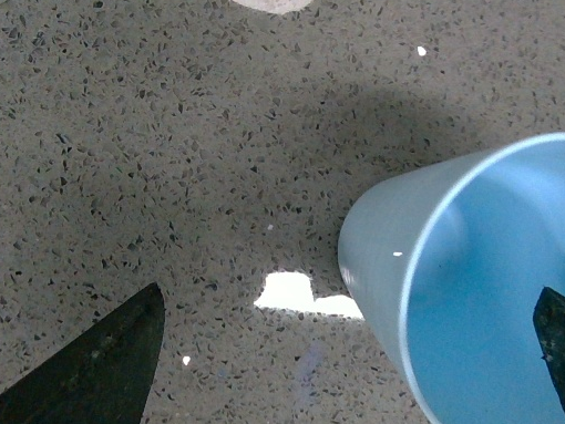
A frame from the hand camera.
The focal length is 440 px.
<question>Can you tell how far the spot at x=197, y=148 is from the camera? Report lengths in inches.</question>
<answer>The spot at x=197, y=148 sits about 6.3 in away.</answer>
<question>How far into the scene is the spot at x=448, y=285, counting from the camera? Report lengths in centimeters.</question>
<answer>Looks like 17.5 cm.</answer>
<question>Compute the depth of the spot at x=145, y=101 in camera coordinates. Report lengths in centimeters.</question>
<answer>Somewhere near 15.6 cm.</answer>
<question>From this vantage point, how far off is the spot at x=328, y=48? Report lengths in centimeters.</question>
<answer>Somewhere near 16.8 cm.</answer>
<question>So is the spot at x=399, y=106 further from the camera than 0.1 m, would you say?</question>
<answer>Yes</answer>
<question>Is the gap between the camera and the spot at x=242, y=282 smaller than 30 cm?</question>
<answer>Yes</answer>
